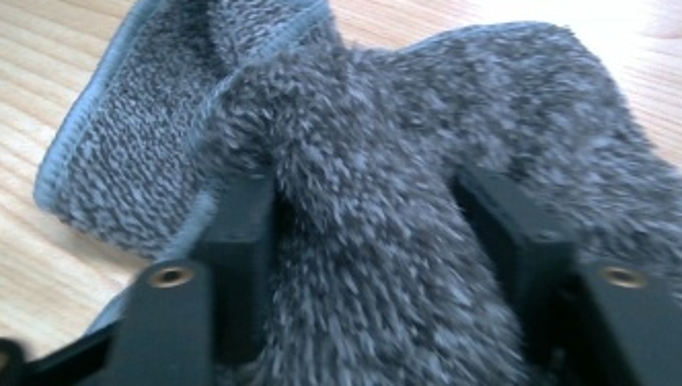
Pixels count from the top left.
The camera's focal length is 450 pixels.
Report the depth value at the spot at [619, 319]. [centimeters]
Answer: 5.7
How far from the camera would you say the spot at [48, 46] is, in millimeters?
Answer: 143
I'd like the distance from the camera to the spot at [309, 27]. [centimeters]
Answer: 10.6
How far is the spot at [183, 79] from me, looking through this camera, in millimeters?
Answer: 112
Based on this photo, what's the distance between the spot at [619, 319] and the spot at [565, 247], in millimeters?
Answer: 14
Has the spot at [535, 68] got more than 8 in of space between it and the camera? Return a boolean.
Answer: false
